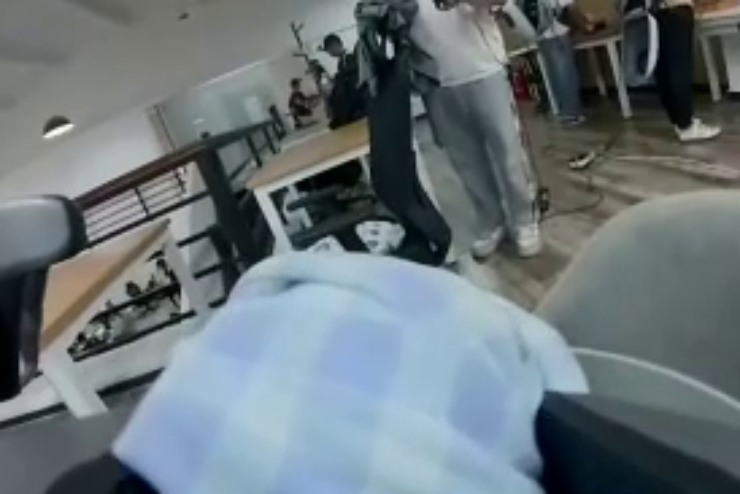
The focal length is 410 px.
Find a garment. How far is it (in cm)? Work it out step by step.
Pixel: (479, 130)
Opposite edges: (454, 164), (523, 141)
Apparent size = sqrt((523 - 454)**2 + (164 - 141)**2) = 73 px
Actual size ~ 33.4 cm
Distance from the camera = focal length * actual size / apparent size = 410 * 33.4 / 73 = 187.6 cm
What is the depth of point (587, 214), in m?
1.975
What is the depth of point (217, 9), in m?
5.634
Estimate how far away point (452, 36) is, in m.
1.556
